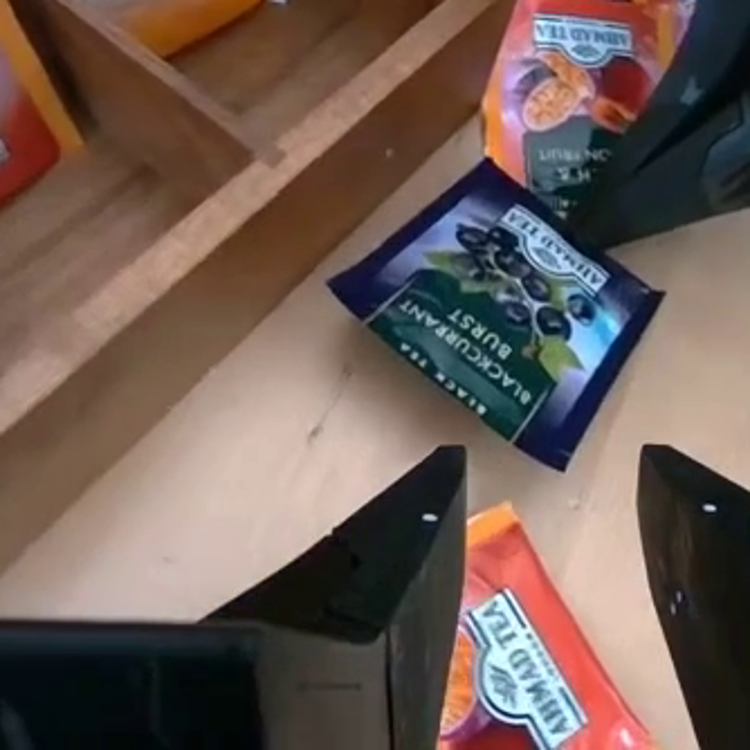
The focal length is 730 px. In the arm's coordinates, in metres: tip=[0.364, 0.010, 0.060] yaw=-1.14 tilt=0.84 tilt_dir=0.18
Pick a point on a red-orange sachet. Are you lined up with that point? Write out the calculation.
Red-orange sachet: pixel (492, 661)
Where the gripper would land if lowered straight down: (439, 551)
Error right in the image ≈ 0.012 m
Error up in the image ≈ -0.022 m
Image right, in the arm's axes = (cos(yaw), sin(yaw)) = (cos(-1.14), sin(-1.14)) = (0.418, -0.909)
Image up, in the arm's axes = (-sin(yaw), cos(yaw)) = (0.909, 0.418)
Move = error right × image right + error up × image up = 0.012 × (0.418, -0.909) + (-0.022) × (0.909, 0.418) = (-0.015, -0.020) m
New position = tip + move = (0.364, 0.010) + (-0.015, -0.020) = (0.349, -0.010) m
Distance to move = √((-0.015)² + (-0.020)²) = 0.025 m
Lined up (within 0.02 m)? 0.025 ≥ 0.02, so no
